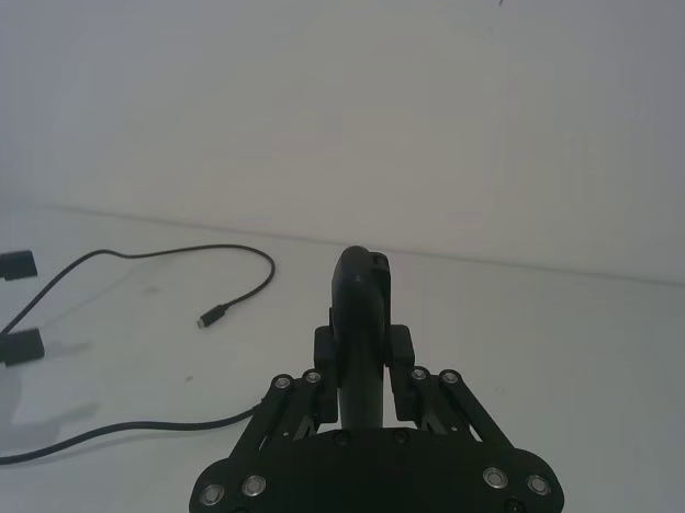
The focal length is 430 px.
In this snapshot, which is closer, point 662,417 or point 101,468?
point 101,468

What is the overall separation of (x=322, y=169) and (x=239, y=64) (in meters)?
0.175

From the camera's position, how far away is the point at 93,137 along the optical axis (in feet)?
2.274

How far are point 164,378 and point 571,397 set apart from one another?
36.0cm

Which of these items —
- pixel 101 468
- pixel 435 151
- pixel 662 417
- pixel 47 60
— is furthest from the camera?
pixel 47 60

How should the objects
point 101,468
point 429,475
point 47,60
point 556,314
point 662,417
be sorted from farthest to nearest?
point 47,60 → point 556,314 → point 662,417 → point 101,468 → point 429,475

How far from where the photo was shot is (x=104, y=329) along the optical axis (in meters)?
0.451

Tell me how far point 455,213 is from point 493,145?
0.104m

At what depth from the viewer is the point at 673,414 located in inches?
14.03

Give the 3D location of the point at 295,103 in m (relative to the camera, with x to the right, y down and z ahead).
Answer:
(-0.062, -0.205, 0.575)

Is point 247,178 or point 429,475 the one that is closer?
point 429,475

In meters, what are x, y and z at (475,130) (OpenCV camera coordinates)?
(0.165, -0.155, 0.529)

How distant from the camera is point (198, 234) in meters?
0.665

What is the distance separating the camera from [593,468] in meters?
0.309

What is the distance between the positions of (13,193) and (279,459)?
94.1 centimetres

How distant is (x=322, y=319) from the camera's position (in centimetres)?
47.0

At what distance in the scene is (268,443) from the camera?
4.91 inches

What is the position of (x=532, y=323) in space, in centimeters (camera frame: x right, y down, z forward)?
(20.7, 7.3, 46.6)

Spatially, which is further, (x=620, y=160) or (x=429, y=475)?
(x=620, y=160)

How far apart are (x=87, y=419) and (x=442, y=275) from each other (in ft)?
1.363

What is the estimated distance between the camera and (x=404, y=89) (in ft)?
1.731

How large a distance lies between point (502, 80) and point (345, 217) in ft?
0.902

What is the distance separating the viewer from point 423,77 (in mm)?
516
